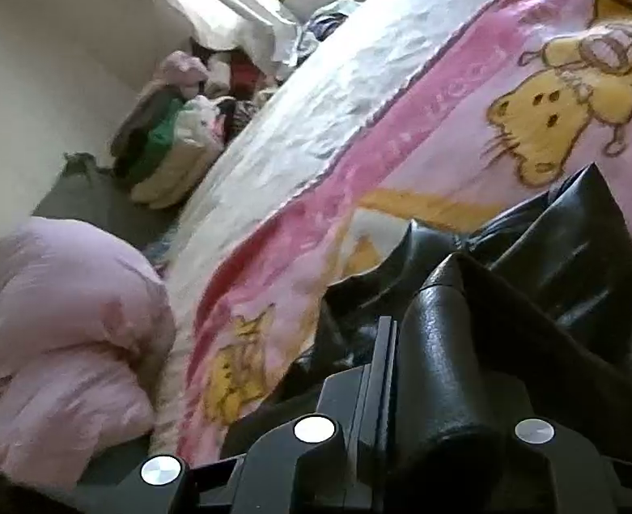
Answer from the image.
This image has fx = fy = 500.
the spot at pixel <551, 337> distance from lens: 14.2 cm.
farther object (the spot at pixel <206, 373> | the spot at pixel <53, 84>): The spot at pixel <53, 84>.
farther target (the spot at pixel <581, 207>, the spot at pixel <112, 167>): The spot at pixel <112, 167>.
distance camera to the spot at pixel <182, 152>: 209.9 cm.
